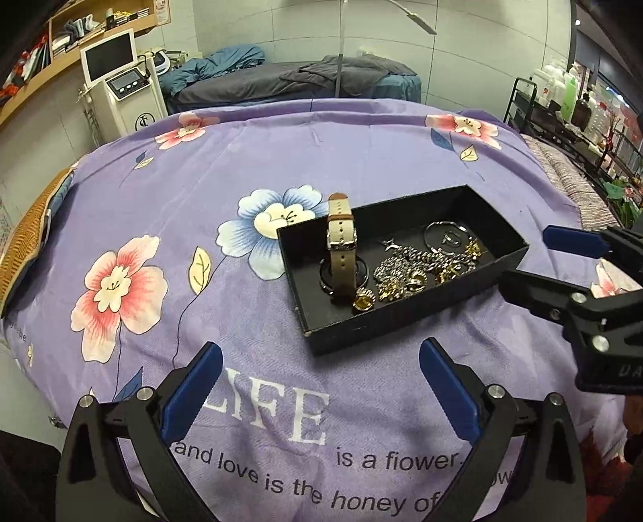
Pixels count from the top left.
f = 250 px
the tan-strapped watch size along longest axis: 0.083 meters
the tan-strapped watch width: 0.019 meters
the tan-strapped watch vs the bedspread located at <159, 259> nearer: the tan-strapped watch
